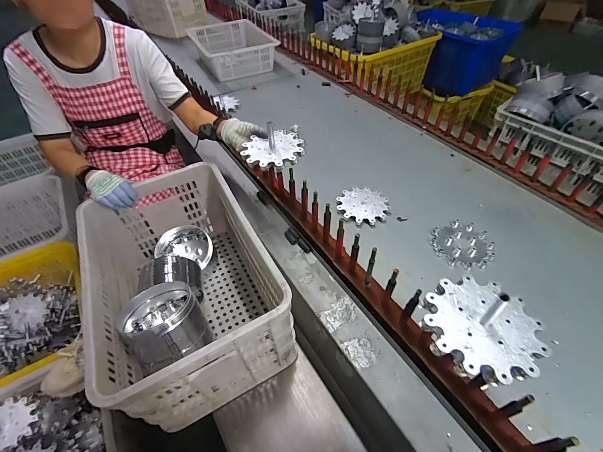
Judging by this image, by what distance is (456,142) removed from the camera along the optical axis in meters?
1.034

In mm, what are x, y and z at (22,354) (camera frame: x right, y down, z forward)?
(-1051, 484, 1148)

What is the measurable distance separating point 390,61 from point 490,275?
1714mm

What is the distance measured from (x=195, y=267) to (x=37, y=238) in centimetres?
173.6

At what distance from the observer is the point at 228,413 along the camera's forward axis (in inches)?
27.11

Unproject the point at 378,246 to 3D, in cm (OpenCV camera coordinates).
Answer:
(20.4, 5.5, 81.0)

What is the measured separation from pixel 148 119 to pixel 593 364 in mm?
1271

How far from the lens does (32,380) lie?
1027mm

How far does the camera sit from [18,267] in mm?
1387

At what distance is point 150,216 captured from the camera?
88.6cm

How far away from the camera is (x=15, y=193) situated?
1.731 m

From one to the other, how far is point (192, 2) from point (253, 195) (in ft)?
5.715

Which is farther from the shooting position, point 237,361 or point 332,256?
point 332,256

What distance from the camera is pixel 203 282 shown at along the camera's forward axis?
0.906 m

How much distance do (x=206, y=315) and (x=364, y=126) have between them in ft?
2.890

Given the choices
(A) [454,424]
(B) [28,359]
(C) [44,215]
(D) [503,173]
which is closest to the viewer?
(A) [454,424]

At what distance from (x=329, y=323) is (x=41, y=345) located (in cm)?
122.2

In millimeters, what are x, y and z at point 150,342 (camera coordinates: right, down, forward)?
(-305, 236, 614)

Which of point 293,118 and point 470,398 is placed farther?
point 293,118

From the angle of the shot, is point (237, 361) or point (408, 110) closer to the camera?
point (237, 361)

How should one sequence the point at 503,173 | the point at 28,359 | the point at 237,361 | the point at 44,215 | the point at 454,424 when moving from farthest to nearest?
the point at 44,215, the point at 28,359, the point at 503,173, the point at 237,361, the point at 454,424

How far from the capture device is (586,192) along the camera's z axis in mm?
1123

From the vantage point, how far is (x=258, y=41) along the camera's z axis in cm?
179.0
